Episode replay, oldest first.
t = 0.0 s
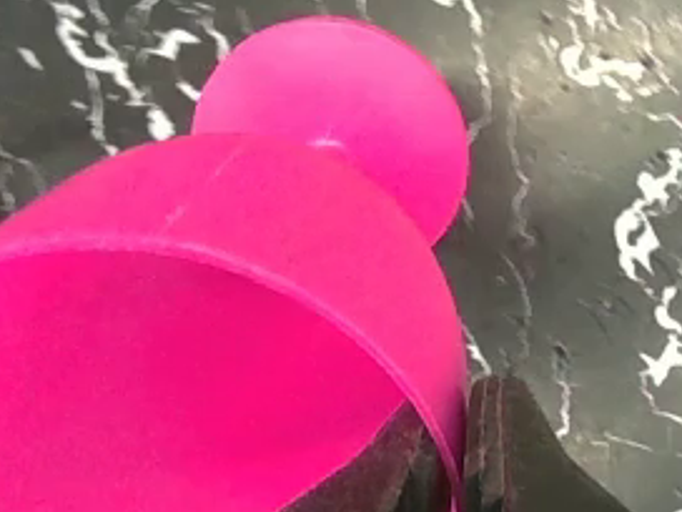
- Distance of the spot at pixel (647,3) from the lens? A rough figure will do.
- 373 millimetres
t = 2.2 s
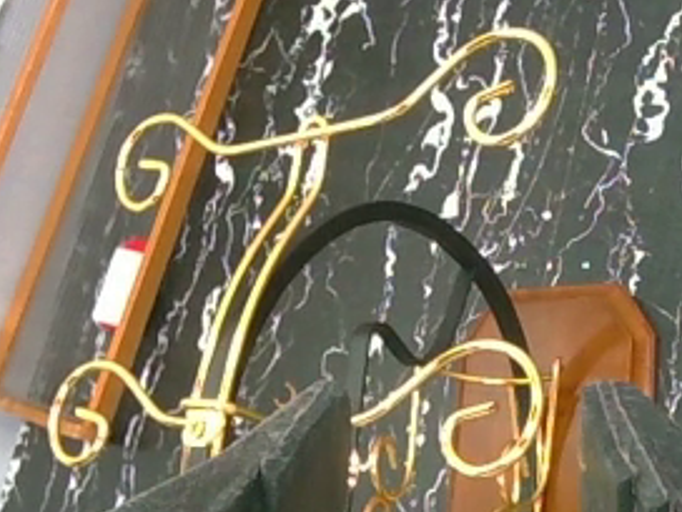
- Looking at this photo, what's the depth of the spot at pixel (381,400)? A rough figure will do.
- 694 millimetres
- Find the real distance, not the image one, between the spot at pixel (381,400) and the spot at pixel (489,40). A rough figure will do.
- 267 millimetres
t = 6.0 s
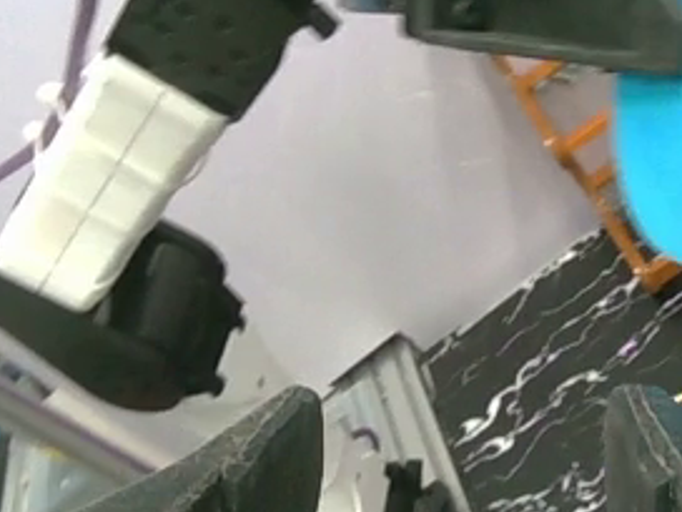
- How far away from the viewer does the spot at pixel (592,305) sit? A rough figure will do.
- 893 millimetres
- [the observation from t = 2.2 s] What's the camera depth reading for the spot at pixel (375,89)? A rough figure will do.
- 790 millimetres
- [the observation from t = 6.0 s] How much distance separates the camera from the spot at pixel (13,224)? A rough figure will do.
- 499 millimetres
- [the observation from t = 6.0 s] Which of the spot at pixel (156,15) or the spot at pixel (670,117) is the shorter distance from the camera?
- the spot at pixel (670,117)
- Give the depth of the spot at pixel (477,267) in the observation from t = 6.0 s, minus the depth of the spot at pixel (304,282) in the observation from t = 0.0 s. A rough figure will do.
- 905 millimetres
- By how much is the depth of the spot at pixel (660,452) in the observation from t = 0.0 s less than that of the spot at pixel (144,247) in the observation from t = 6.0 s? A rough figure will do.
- 162 millimetres
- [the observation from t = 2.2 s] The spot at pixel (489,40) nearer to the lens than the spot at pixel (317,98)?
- yes
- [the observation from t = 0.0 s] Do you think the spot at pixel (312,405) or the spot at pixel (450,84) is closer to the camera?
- the spot at pixel (312,405)
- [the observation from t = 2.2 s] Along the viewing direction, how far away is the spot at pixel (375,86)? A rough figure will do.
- 791 millimetres
